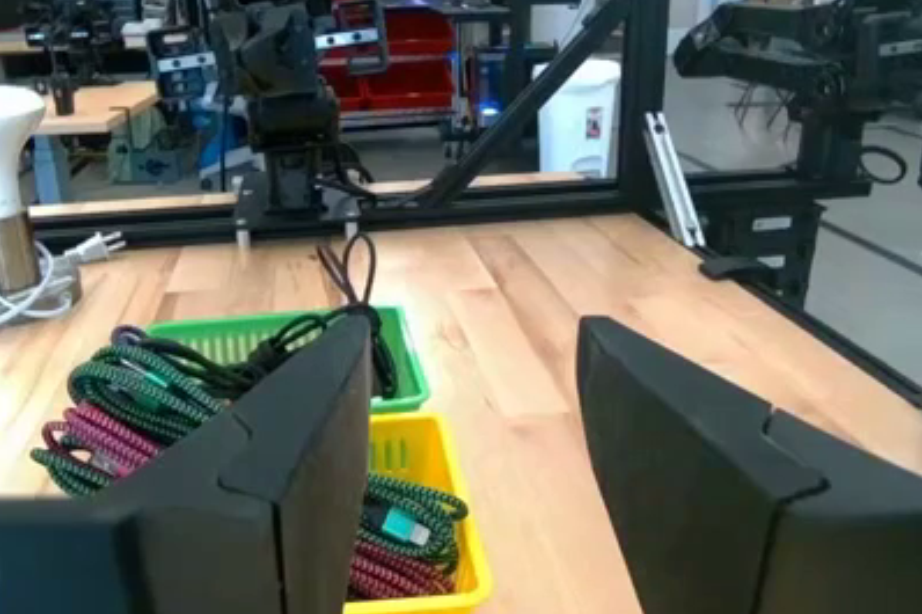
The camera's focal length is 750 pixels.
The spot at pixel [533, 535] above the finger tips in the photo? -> No
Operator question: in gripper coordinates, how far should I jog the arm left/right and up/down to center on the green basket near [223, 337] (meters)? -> 0.123 meters left; 0.160 meters down
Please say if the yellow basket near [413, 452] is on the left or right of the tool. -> Left
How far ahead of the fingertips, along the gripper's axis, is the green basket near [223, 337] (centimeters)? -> ~30.1 centimeters
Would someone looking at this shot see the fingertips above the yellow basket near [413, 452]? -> Yes
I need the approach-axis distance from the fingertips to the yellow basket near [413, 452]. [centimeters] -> ~19.1 centimeters
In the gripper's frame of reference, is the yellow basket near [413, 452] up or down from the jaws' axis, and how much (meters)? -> 0.160 meters down
